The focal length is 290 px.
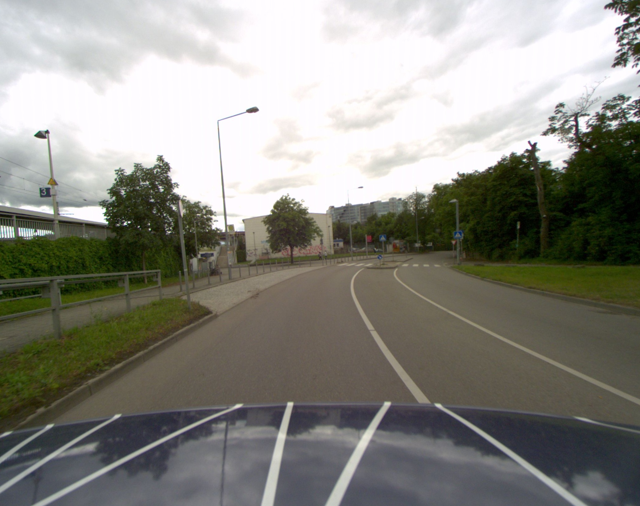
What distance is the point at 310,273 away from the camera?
22.8 m

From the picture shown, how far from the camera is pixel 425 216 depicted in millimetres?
73257

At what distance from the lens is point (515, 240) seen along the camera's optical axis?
29604mm

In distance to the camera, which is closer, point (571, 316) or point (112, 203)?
point (571, 316)

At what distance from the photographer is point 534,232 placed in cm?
2579

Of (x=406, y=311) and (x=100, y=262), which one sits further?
(x=100, y=262)

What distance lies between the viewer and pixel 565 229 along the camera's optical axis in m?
24.4

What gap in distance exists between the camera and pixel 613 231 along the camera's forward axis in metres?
19.1

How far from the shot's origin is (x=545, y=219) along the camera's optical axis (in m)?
24.1

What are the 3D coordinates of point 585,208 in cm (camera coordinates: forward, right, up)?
(2695, 2217, 370)

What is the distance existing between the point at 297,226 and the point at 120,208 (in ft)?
93.3

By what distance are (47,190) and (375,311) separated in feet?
57.9

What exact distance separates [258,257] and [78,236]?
4421cm

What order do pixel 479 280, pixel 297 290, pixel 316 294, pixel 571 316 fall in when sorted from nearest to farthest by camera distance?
pixel 571 316, pixel 316 294, pixel 297 290, pixel 479 280

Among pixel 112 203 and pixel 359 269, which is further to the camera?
pixel 359 269

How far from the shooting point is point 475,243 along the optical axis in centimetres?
3475

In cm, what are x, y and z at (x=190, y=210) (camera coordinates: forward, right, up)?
(3003, -1428, 468)

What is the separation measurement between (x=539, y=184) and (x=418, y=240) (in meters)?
47.3

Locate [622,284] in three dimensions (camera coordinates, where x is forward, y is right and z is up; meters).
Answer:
(10.97, 10.20, -1.11)

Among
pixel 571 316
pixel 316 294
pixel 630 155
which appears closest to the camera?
pixel 571 316

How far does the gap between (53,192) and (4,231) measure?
14.6 ft

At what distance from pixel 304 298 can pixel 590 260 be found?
66.1 feet

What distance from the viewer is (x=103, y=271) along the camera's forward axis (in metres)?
15.8
